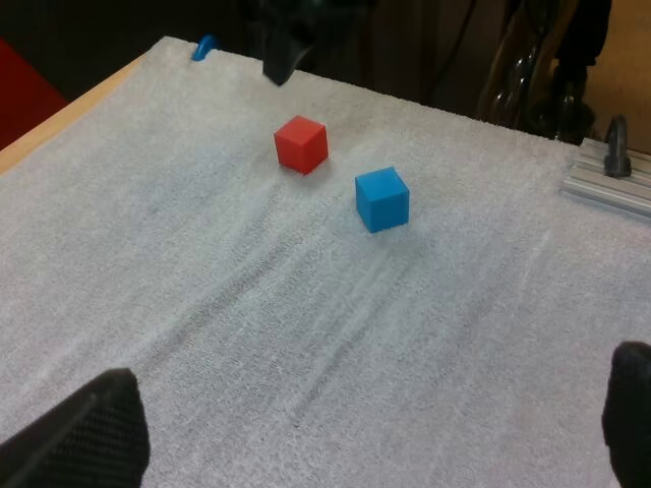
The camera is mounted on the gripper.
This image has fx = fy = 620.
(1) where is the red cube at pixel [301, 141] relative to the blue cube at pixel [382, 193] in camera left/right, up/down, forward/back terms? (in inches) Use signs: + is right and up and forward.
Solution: -3.1, 2.3, 2.5
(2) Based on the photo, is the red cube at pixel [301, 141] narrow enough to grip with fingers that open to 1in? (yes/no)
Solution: no
